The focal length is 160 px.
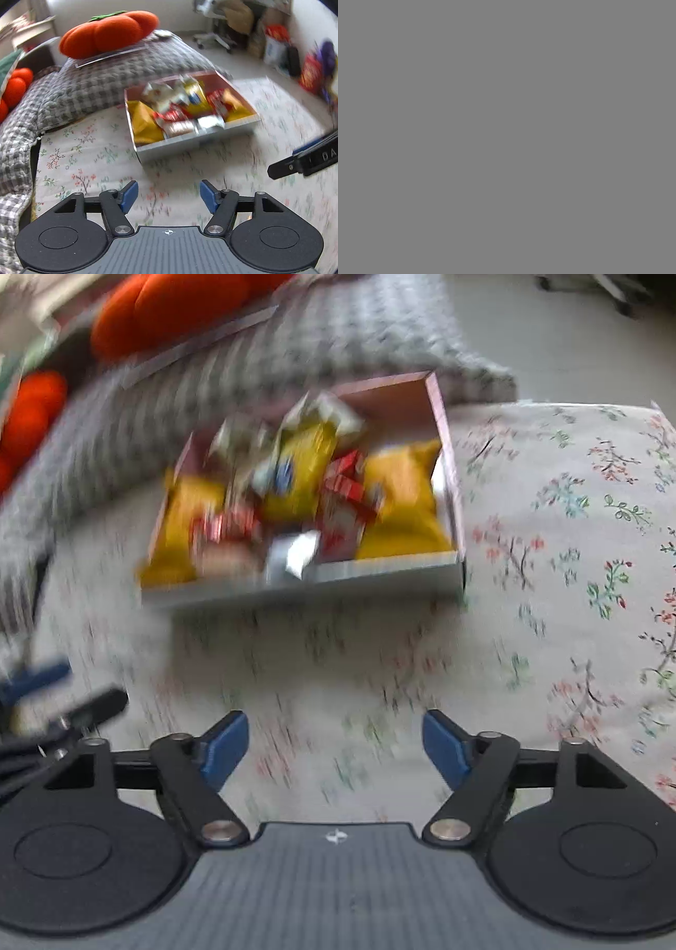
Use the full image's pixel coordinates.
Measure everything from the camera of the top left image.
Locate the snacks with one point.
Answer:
[182, 110]

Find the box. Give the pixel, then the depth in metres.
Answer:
(196,143), 0.276 metres

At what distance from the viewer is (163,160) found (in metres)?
0.28

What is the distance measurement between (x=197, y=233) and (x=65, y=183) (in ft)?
0.97

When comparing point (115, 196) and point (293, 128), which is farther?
point (293, 128)

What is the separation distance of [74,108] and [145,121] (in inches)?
8.70

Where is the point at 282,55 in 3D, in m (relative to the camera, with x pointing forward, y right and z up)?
(1.099, 1.149, 0.923)

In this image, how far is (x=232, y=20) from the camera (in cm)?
113.3

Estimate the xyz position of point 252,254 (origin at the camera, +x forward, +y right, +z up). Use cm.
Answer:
(4.1, 3.0, -4.0)

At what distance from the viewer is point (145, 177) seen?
0.27m

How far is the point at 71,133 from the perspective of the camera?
1.091 ft

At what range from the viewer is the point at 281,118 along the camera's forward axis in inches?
13.36

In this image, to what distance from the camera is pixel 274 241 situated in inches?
1.72

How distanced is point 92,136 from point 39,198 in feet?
0.62

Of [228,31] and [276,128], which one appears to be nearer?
[276,128]

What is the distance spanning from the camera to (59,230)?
0.05 metres

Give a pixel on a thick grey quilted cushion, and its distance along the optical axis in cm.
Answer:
[101,80], 35.3 cm

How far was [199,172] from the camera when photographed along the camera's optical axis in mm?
267

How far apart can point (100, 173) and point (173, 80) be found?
280mm

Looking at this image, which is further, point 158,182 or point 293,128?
point 293,128
